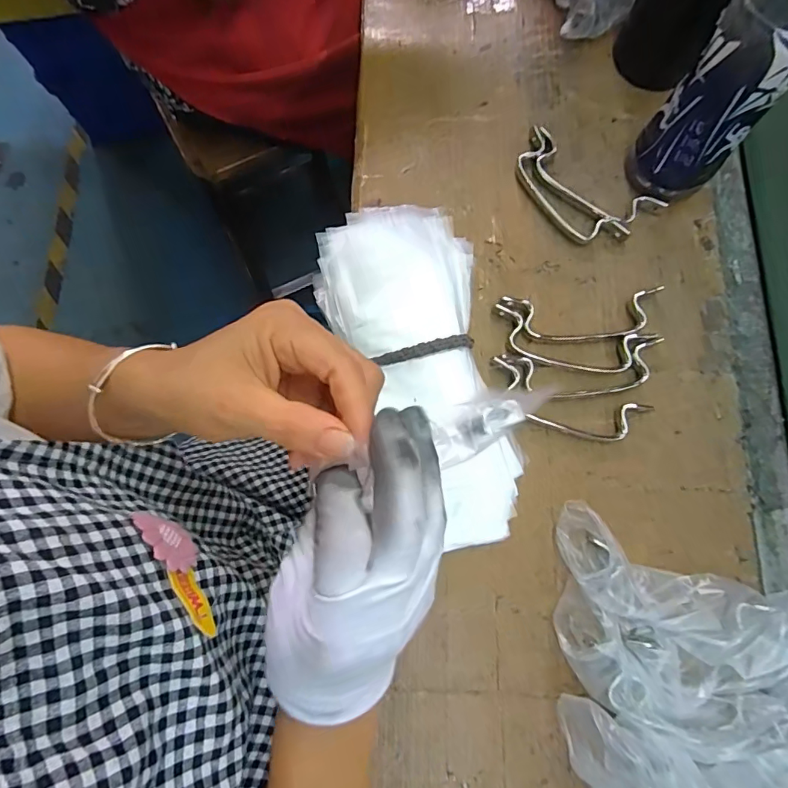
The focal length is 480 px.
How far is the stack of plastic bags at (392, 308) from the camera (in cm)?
38.2
